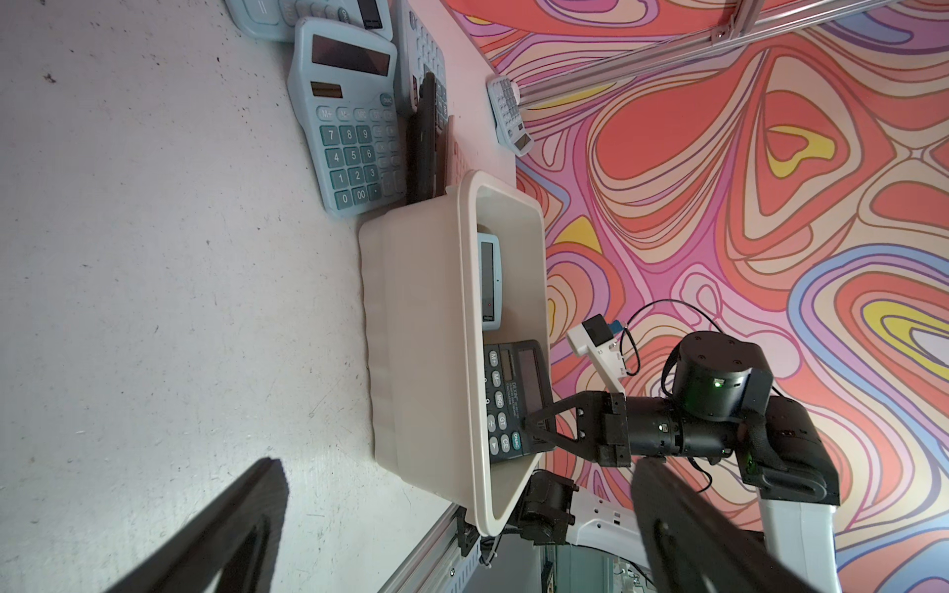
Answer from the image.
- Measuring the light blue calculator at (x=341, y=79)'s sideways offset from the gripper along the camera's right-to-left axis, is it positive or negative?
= positive
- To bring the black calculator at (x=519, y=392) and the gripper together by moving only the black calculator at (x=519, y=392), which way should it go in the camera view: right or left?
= left
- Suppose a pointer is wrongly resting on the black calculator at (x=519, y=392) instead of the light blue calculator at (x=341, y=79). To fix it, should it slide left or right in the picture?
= left
